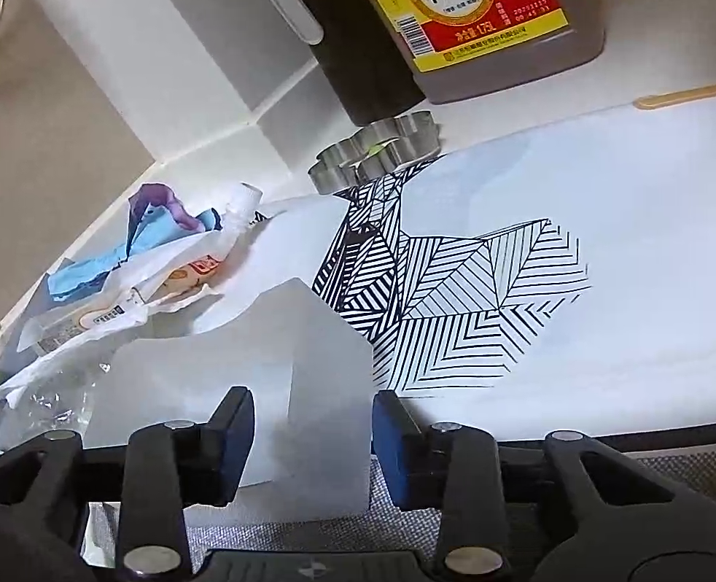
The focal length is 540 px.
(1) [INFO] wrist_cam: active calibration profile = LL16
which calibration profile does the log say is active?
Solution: The active calibration profile is LL16.
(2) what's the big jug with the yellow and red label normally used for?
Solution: It's normally used to store and pour a liquid.
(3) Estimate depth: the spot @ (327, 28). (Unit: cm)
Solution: 35.5
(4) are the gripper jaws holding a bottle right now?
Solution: No, no bottle in the jaws.
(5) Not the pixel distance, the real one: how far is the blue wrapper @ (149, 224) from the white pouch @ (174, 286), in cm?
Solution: 7.3
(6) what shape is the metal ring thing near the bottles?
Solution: It's a flower-like ring with a wavy, scalloped wall.
